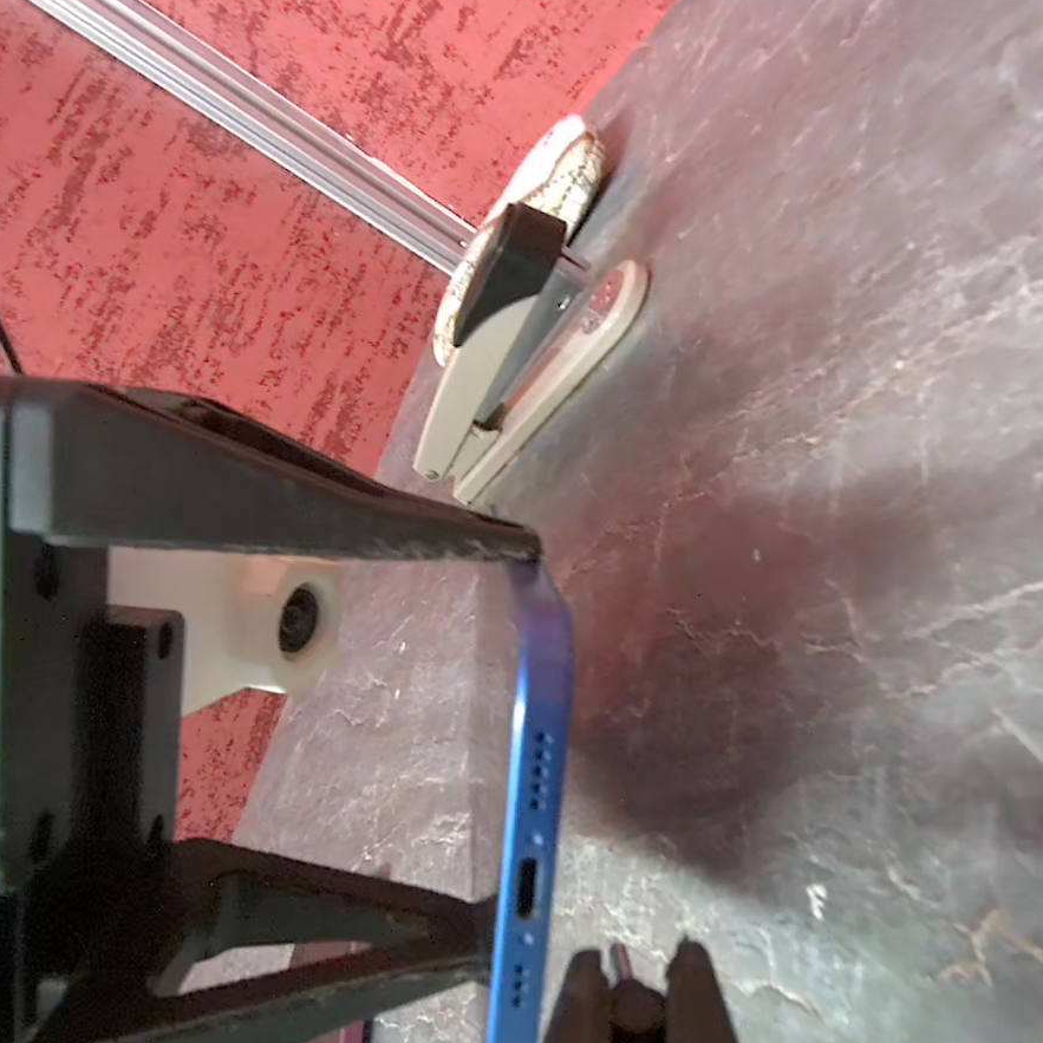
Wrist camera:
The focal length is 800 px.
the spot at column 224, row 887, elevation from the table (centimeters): 8.3
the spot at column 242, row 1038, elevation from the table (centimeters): 8.0
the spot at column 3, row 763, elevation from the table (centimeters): 12.9
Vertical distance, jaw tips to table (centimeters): 5.8
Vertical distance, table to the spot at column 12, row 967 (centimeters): 11.6
